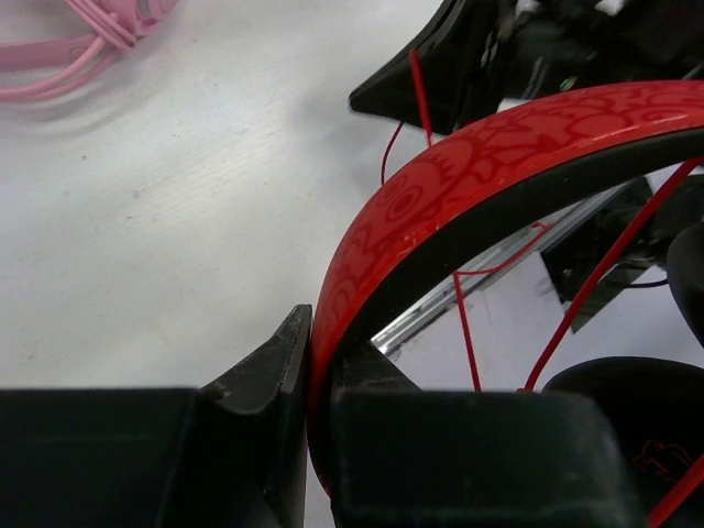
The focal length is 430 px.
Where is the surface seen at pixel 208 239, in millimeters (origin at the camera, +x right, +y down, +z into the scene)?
(-114, -24, 364)

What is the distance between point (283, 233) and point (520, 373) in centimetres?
31.0

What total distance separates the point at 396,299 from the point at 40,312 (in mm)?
334

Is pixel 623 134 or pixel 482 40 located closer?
pixel 623 134

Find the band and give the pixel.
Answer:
[440,202]

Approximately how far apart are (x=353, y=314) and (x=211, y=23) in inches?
14.62

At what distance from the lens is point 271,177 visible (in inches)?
15.11

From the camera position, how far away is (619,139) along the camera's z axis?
0.241 feet

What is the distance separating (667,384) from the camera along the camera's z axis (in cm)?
14.8

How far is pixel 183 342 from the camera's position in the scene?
357 mm

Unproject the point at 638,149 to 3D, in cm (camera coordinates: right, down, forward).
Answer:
(5.2, -2.1, 7.5)

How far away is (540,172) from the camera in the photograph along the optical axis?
2.95 inches

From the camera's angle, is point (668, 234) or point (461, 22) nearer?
point (461, 22)

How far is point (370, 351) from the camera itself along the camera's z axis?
9.9 centimetres

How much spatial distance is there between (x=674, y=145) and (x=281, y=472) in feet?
0.286

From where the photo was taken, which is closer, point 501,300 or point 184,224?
point 184,224

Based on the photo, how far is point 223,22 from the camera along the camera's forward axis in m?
0.368

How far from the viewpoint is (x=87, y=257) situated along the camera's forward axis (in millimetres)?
331
